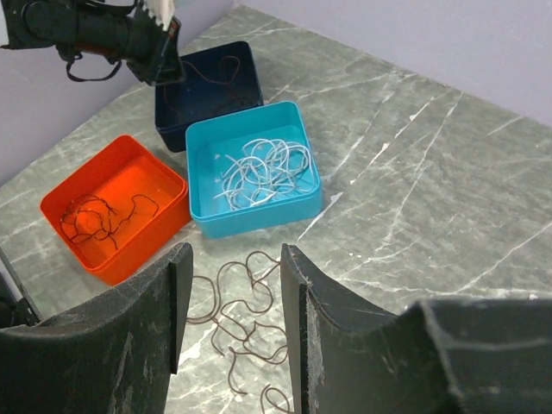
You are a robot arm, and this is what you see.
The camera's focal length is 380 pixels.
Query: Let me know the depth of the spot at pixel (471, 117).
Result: ~23.5 inches
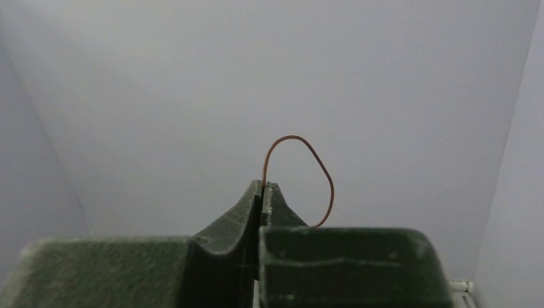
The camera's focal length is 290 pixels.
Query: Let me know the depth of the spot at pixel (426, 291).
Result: ~1.2 inches
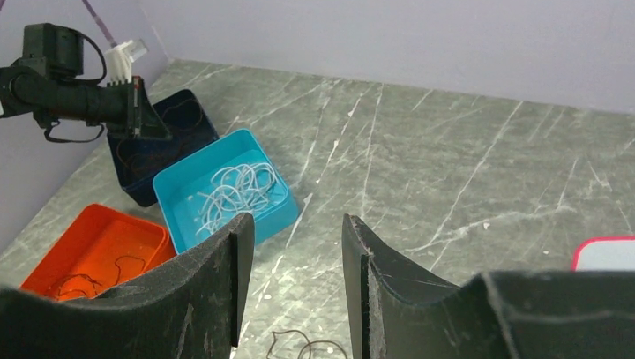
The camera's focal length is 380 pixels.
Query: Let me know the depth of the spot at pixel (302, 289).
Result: ~20.6 inches
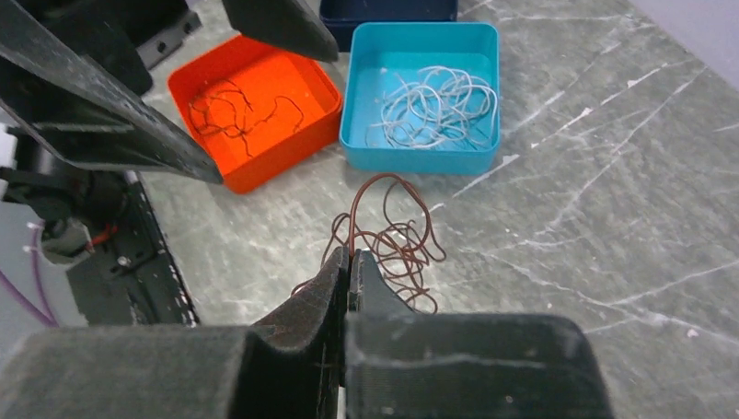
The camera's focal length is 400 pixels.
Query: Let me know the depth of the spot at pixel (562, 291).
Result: ~17.1 inches
